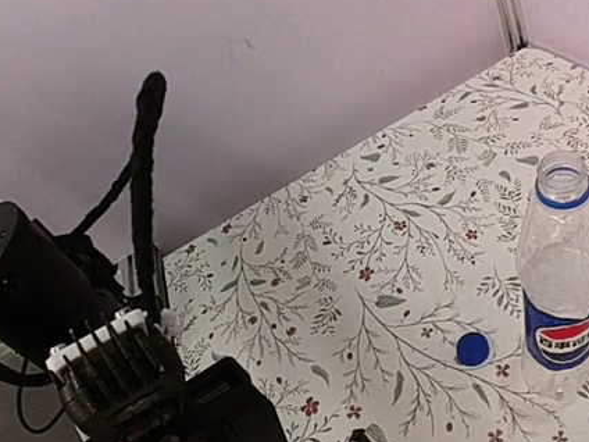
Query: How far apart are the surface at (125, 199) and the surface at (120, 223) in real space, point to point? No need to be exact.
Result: Roughly 5cm
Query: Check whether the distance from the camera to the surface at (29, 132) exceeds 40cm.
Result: Yes
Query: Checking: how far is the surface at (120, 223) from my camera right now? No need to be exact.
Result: Roughly 72cm
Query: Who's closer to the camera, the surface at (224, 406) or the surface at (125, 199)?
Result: The surface at (224, 406)
